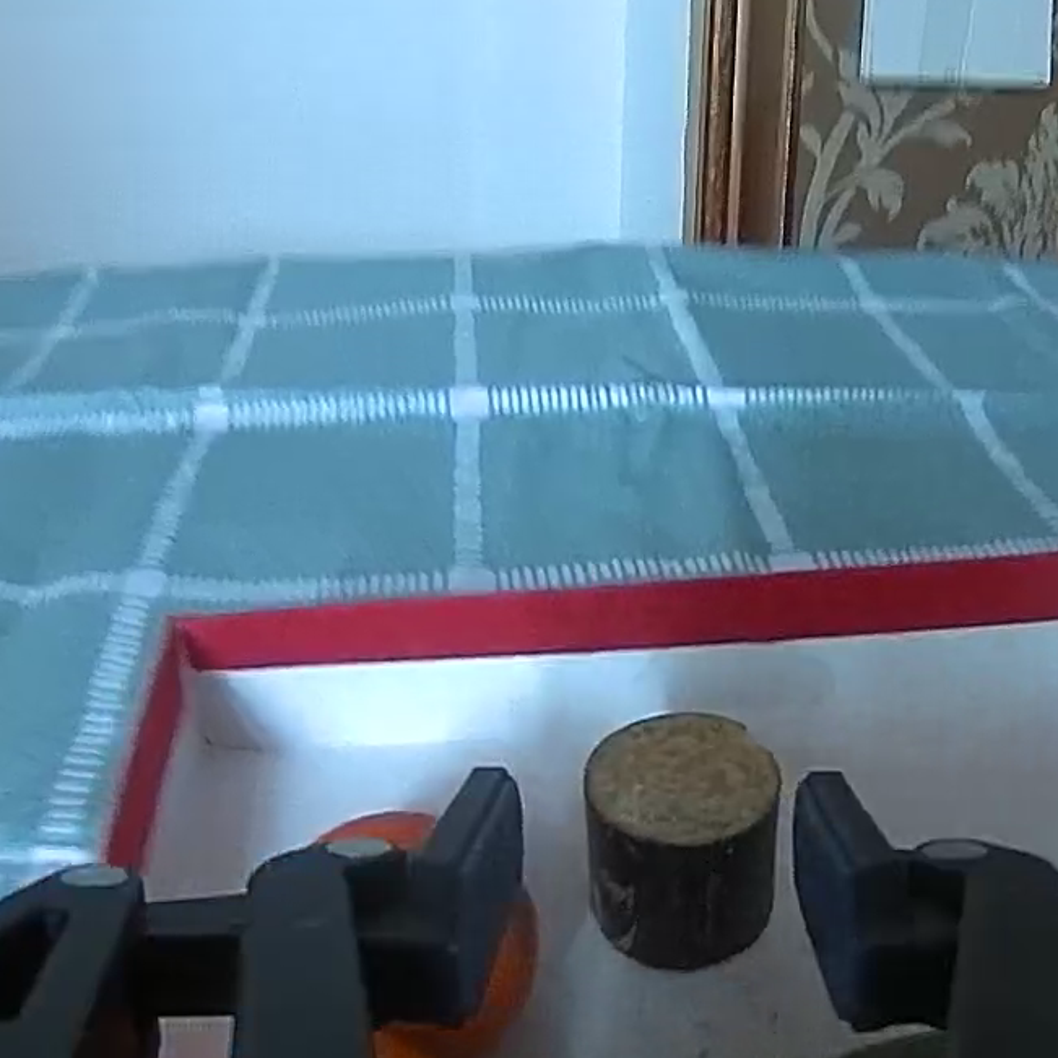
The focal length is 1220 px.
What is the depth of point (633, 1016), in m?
0.197
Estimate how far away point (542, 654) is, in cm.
25.8
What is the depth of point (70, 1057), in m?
0.066
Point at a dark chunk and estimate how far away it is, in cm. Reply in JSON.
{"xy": [685, 855], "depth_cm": 19.1}
